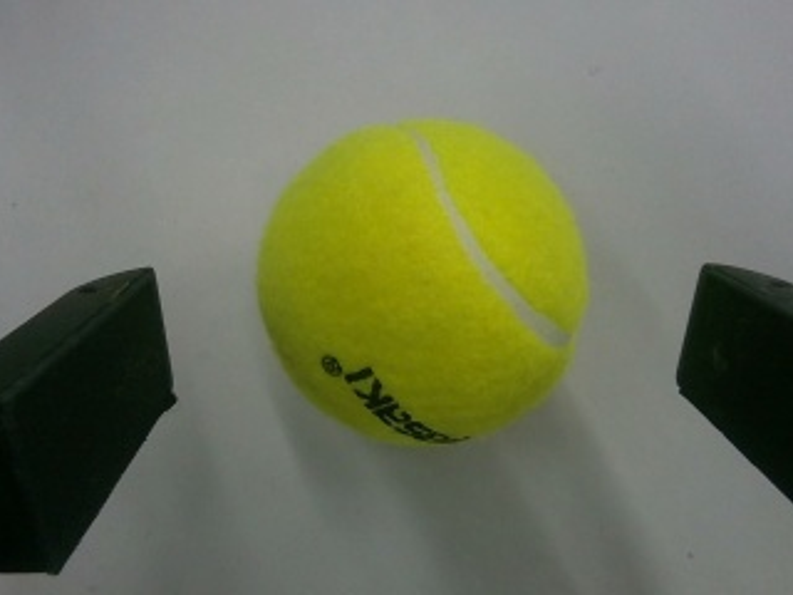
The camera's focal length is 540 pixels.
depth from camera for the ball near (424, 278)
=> 8.3cm
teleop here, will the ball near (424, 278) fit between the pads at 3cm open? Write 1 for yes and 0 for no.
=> 0
